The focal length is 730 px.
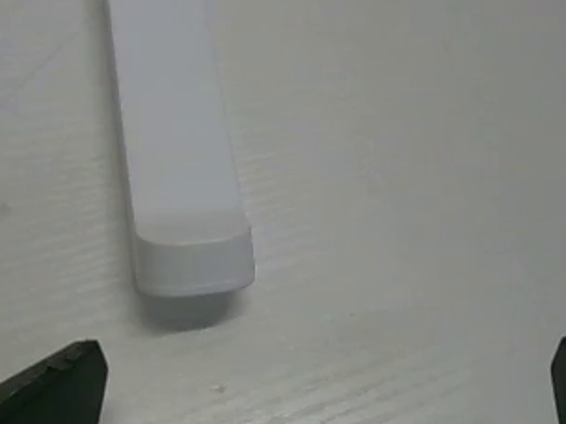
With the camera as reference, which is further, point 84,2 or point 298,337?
point 84,2

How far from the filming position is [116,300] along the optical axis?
0.651ft

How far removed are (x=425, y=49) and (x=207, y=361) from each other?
5.42 inches

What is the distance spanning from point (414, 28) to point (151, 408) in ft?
0.530

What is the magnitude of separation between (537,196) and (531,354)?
5.6cm

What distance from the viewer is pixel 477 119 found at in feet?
0.820

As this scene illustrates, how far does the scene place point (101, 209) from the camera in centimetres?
21.0

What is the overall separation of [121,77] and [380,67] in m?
0.091

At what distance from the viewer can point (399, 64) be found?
255 millimetres

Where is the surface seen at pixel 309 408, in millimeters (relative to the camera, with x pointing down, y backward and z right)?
(52, -193, 7)

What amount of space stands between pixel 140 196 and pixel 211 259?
0.027 meters

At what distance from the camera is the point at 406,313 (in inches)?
8.30

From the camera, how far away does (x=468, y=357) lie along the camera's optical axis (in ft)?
0.681

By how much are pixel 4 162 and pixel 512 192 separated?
157mm

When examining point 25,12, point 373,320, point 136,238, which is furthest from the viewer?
point 25,12

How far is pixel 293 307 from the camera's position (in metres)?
0.206

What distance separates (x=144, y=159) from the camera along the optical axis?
0.649ft

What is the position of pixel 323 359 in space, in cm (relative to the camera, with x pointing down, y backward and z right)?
(4.1, -20.0, 1.1)

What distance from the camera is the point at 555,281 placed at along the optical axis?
8.86 inches

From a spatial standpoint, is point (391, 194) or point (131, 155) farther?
point (391, 194)

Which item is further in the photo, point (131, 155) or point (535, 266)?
point (535, 266)

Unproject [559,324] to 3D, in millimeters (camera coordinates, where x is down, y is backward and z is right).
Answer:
(35, -218, 85)

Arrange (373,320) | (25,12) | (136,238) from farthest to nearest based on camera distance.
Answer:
(25,12) → (373,320) → (136,238)
